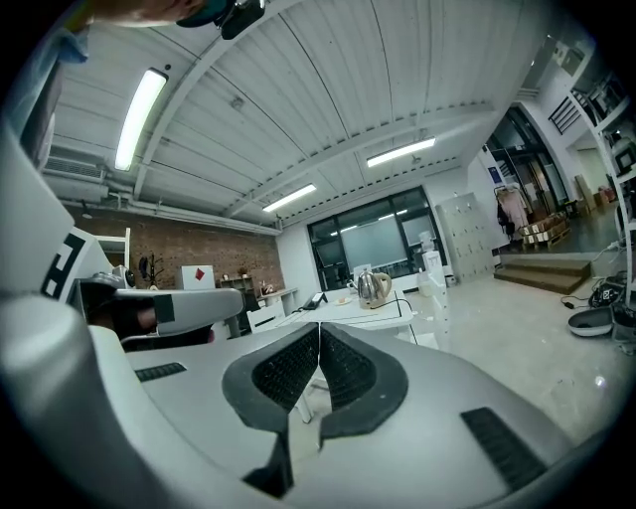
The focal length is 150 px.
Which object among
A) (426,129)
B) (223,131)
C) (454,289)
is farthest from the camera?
(454,289)

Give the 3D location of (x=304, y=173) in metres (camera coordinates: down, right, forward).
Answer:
(-1.280, -0.257, 2.364)

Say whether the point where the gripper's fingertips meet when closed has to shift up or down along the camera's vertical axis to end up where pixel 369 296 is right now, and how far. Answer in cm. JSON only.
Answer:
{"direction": "down", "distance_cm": 21.2}

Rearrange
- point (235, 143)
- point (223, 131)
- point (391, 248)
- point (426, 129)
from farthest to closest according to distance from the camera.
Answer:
point (391, 248) → point (426, 129) → point (235, 143) → point (223, 131)

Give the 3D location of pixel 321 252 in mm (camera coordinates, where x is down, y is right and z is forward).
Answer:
(79, 52, 4695)

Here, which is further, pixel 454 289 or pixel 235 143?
pixel 454 289

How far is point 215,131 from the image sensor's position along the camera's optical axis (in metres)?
1.313

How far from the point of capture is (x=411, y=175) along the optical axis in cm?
325.5

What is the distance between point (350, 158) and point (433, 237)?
2.876 meters

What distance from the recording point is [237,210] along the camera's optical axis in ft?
9.769

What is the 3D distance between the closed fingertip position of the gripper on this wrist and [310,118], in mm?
2244

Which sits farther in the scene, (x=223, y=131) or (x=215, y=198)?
(x=215, y=198)

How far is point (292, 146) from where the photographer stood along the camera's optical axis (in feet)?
6.443

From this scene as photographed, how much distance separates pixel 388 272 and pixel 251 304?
3343 mm

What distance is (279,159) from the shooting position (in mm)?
2176

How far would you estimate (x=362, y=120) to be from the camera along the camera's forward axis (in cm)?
169.0

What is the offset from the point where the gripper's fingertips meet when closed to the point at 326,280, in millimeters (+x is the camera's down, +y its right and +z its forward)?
(919, 212, 4474)

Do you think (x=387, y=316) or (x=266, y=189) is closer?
(x=387, y=316)

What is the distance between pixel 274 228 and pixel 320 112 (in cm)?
374.2

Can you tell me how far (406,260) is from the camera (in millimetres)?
3616

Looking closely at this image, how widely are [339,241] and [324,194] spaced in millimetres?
1422

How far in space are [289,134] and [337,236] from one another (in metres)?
3.105

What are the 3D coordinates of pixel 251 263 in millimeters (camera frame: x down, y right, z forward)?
(382, -1791, 3751)

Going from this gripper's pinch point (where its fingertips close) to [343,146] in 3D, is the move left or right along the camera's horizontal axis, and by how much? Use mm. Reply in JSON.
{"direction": "right", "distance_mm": 367}

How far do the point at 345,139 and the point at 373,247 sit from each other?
279.0 centimetres

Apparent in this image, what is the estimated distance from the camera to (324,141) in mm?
2004

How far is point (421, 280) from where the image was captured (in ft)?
9.789
